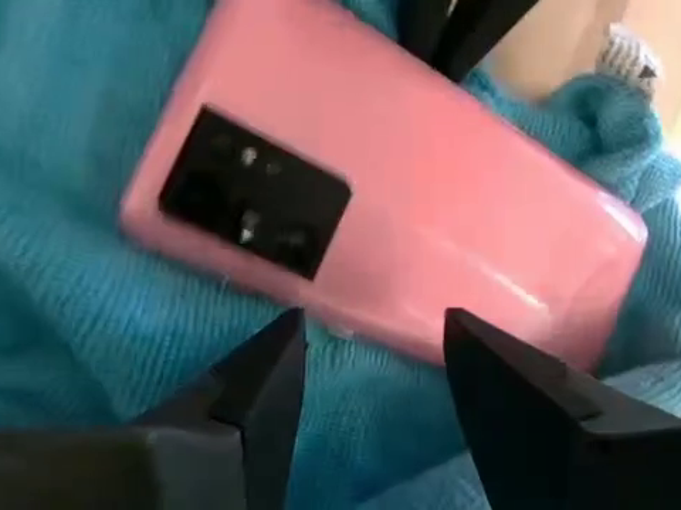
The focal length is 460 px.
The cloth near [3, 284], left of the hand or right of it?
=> Left.
